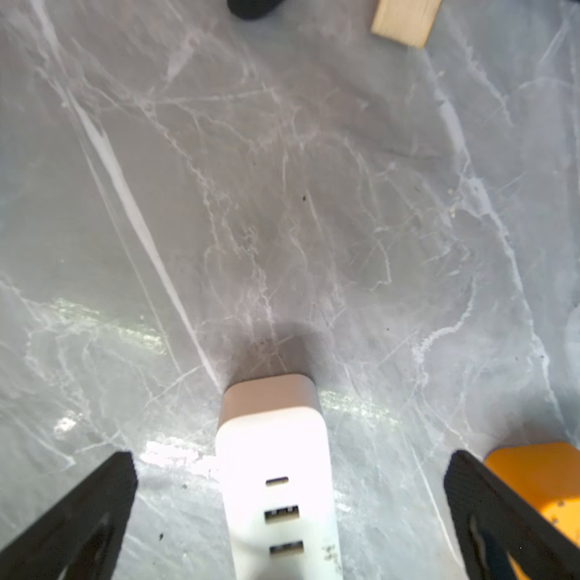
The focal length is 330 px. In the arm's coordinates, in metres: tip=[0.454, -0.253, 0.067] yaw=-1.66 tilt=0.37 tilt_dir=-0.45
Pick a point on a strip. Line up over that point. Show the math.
Strip: at (270, 441)
Where the gripper would land: (286, 432)
Error right in the picture ≈ -0.006 m
Error up in the picture ≈ -0.004 m
Picture right, in the arm's axes = (cos(yaw), sin(yaw)) = (cos(-1.66), sin(-1.66)) = (-0.089, -0.996)
Picture up, in the arm's axes = (-sin(yaw), cos(yaw)) = (0.996, -0.089)
Move = error right × picture right + error up × picture up = -0.006 × (-0.089, -0.996) + (-0.004) × (0.996, -0.089) = (-0.003, 0.006) m
New position = tip + move = (0.454, -0.253) + (-0.003, 0.006) = (0.451, -0.247) m
Distance to move = √((-0.003)² + 0.006²) = 0.007 m
Lined up before the move (within 0.02 m)? 0.007 < 0.02, so yes
